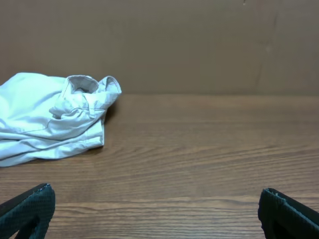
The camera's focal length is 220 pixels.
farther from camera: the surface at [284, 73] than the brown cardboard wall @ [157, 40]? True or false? True
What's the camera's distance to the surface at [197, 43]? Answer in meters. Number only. 0.575
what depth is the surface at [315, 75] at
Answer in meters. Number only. 0.669
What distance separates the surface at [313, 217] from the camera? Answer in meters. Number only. 0.067
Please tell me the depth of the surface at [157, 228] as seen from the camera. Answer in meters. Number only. 0.263
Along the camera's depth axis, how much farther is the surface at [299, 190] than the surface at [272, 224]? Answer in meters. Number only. 0.244
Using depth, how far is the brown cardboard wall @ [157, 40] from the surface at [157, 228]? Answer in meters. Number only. 0.449
